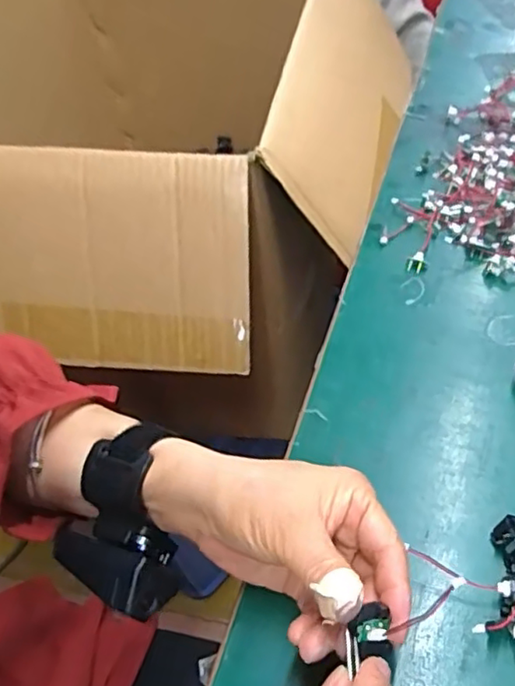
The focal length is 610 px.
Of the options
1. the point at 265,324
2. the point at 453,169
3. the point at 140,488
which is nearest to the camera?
the point at 140,488

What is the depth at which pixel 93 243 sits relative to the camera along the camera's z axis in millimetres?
587

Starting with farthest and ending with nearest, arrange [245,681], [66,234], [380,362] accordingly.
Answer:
[66,234]
[380,362]
[245,681]

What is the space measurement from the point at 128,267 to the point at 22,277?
9.4cm

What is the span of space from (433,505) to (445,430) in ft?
0.179

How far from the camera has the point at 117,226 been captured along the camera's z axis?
581mm

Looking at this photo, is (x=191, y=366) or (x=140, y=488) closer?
(x=140, y=488)

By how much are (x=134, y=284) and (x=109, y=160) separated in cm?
9.5

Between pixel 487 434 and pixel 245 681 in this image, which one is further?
pixel 487 434

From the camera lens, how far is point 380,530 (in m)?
0.265

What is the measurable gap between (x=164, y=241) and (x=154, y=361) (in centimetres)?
10.0

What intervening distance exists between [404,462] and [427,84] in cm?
40.9

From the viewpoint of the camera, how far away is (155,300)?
0.577 metres

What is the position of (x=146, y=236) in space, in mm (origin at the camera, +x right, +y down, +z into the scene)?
(-86, -77, 576)

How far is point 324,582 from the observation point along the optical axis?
9.33 inches

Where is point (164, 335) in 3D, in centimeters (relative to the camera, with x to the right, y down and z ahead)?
(-7.6, 0.3, 57.6)

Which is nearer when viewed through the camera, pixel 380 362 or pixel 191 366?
pixel 380 362

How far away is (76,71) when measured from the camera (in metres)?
1.096

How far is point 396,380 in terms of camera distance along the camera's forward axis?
0.393 m

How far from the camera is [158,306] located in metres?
0.577

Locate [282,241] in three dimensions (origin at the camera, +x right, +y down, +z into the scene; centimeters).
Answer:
(3.1, -9.0, 66.3)

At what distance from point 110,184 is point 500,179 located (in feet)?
1.037

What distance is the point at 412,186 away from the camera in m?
0.525
